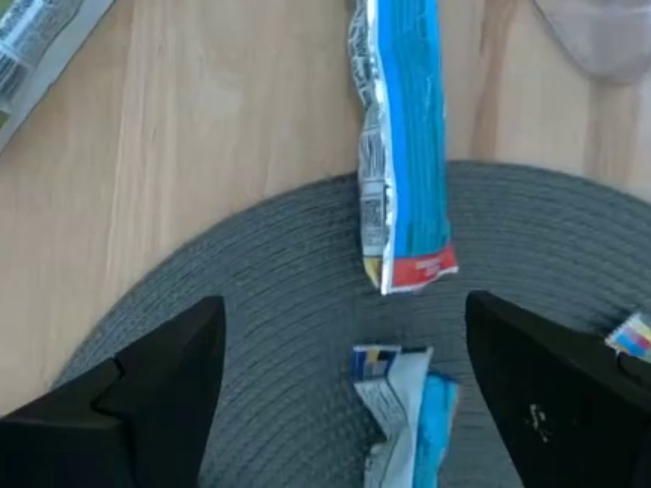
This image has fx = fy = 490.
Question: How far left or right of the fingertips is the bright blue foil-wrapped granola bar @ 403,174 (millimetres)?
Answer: Maybe 27 mm right.

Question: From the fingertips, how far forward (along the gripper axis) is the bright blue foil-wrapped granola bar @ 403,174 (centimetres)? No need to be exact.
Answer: 7 cm.

